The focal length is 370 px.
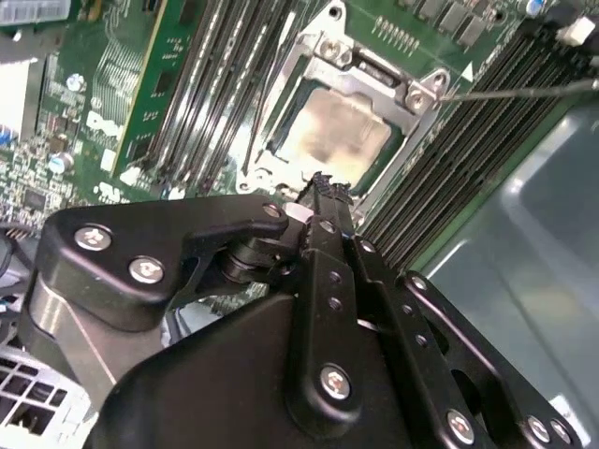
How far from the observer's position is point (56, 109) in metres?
0.18

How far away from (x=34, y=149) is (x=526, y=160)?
0.837 ft

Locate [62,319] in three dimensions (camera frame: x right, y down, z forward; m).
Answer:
(-0.043, 0.018, 0.067)

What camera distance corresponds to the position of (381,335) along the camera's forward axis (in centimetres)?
8.9

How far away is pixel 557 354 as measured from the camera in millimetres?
135

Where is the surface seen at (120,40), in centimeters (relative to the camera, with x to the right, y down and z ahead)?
(-7.9, -8.1, 16.3)

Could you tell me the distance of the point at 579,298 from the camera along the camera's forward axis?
0.14 meters

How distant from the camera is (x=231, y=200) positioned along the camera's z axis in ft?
0.35

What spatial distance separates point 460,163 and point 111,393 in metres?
0.18

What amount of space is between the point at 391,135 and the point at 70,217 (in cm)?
14.4

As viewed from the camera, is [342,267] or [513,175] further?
[513,175]

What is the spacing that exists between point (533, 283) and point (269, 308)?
5.13 inches

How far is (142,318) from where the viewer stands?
6.7cm

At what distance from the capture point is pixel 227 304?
0.813 feet

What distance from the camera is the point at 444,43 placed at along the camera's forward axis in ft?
0.53

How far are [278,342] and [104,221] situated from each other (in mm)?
43

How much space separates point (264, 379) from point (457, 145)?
0.16 metres

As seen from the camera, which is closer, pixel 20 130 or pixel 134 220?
pixel 134 220

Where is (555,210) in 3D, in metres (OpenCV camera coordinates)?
(0.115, -0.005, 0.164)

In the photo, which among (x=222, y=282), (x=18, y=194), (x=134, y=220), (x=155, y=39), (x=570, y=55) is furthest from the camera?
(x=18, y=194)

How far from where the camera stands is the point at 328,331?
0.07m

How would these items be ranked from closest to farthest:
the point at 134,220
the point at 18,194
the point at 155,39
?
1. the point at 134,220
2. the point at 155,39
3. the point at 18,194

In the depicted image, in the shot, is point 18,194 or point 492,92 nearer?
point 492,92
